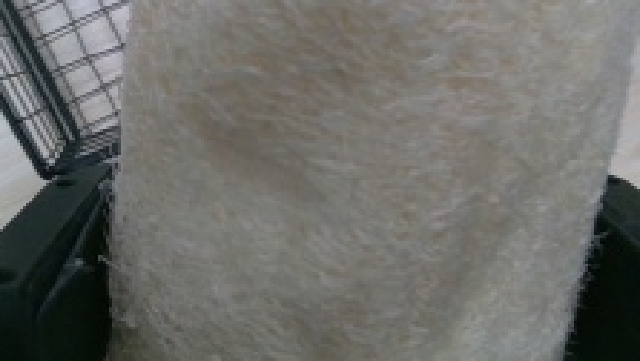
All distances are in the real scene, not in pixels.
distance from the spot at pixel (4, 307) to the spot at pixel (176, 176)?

2.2 cm

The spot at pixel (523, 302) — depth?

7.2 cm

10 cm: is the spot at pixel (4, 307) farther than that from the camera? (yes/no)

no

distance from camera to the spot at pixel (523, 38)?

5.9 cm

